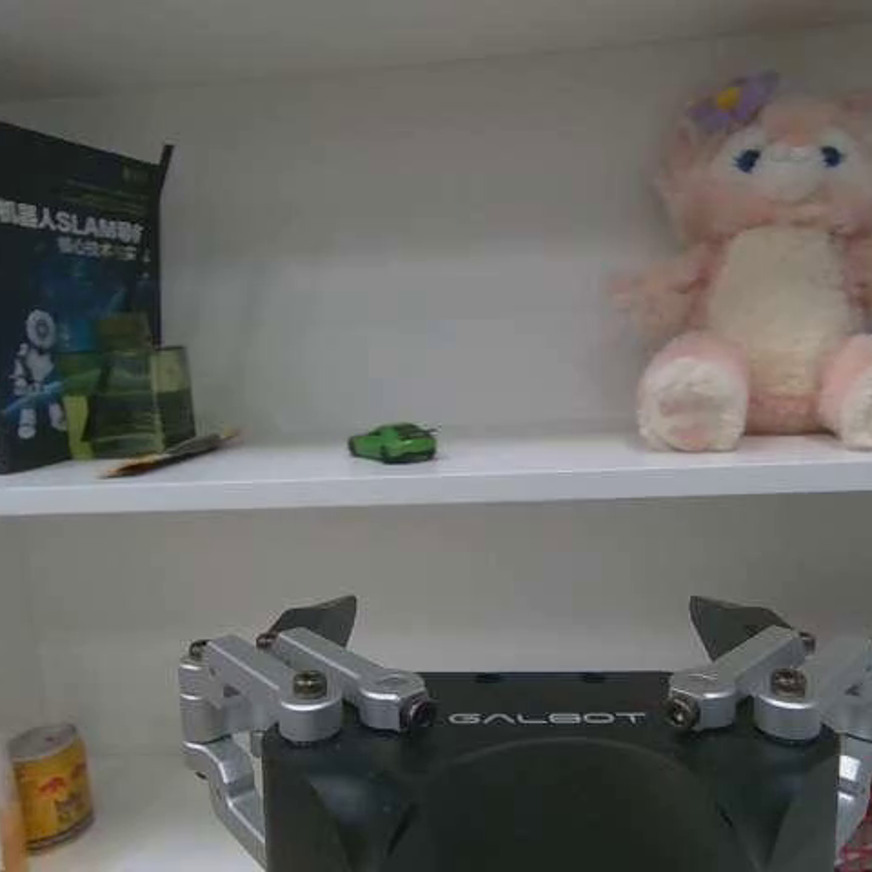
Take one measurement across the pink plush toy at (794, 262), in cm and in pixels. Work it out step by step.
Physical size ≈ 24.2 cm
Edges: (793, 98), (796, 431)
Size in the image = sqrt((796 - 793)^2 + (431 - 98)^2) = 333 px
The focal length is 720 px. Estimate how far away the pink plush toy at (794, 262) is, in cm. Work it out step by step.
Distance from the camera = focal length * physical size / size in the image = 720 * 24.2 / 333 = 52.3 cm
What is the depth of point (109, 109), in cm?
65.9
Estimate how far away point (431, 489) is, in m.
0.440
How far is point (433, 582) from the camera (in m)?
0.702
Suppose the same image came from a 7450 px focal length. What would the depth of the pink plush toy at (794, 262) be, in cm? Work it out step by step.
Distance from the camera = focal length * physical size / size in the image = 7450 * 24.2 / 333 = 541.4 cm
